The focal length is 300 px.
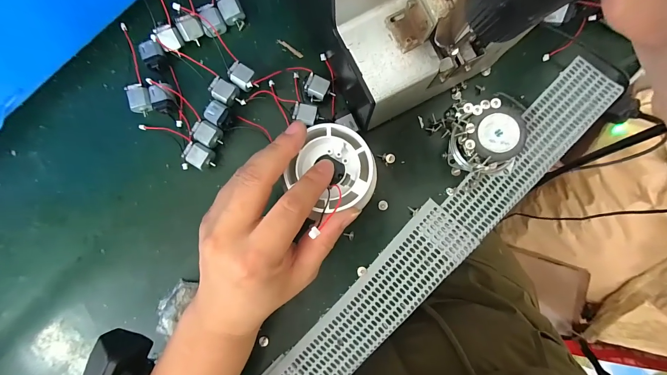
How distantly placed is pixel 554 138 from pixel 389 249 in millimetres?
170

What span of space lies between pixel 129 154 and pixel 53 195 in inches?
3.32

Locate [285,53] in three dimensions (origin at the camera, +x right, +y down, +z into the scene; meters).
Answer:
(-0.044, -0.124, 0.275)

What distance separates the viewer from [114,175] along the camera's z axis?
28.0cm

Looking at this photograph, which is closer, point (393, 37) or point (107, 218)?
point (393, 37)

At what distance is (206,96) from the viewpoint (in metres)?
0.266

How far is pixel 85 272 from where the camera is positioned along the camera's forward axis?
27.4 cm

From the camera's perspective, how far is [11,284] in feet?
0.917

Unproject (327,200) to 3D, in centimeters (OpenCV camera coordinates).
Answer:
(-0.4, 0.8, 18.3)

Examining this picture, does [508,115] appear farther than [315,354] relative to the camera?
No

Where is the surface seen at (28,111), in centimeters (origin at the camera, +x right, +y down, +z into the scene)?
(-27.5, -6.8, 26.9)

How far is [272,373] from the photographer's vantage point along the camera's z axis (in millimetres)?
256

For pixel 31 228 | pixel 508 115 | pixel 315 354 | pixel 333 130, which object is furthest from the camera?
pixel 31 228

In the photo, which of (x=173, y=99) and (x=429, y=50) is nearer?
(x=429, y=50)

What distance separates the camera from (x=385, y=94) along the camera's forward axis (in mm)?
189

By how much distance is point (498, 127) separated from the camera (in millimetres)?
233

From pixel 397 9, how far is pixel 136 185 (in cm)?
26.6

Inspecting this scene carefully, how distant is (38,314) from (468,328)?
1.379 ft

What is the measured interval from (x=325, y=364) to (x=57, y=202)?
0.289 meters

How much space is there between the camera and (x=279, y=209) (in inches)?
6.20

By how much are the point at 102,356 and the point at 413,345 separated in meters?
0.262

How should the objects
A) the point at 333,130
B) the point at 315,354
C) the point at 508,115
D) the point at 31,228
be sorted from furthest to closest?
the point at 31,228, the point at 315,354, the point at 508,115, the point at 333,130

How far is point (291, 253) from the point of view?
0.609 feet
